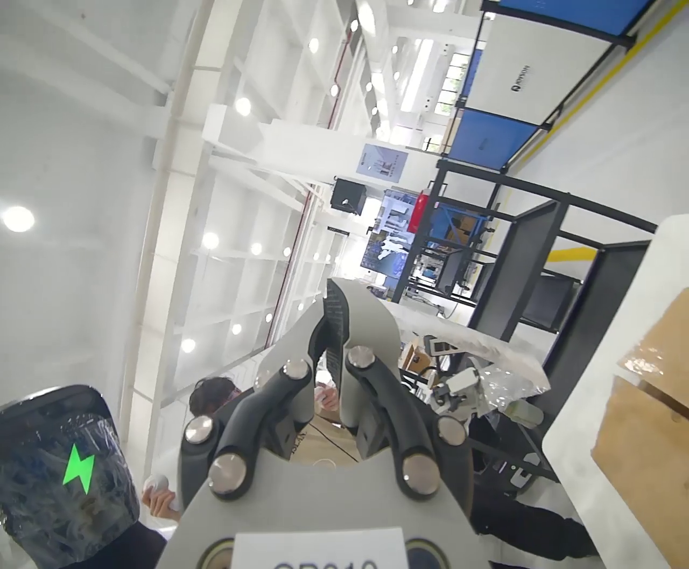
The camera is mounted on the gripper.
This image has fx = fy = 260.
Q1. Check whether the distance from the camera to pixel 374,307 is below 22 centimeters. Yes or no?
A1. yes

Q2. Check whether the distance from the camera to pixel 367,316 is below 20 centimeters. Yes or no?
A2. yes

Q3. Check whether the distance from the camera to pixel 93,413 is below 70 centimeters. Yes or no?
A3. yes

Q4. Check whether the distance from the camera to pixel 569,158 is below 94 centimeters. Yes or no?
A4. no

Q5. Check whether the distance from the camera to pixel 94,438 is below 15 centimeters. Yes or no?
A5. no

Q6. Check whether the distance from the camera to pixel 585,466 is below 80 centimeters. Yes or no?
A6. yes

